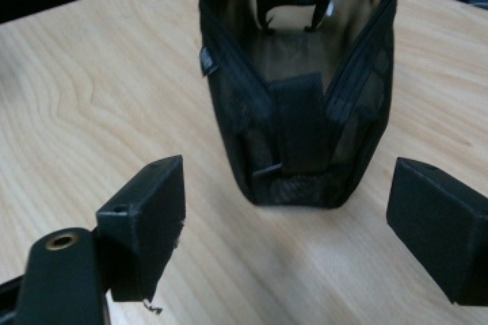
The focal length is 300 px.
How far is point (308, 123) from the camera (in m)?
0.12
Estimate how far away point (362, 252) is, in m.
0.15
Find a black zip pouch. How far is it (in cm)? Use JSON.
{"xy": [300, 141], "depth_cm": 11.9}
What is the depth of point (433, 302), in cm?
13.1
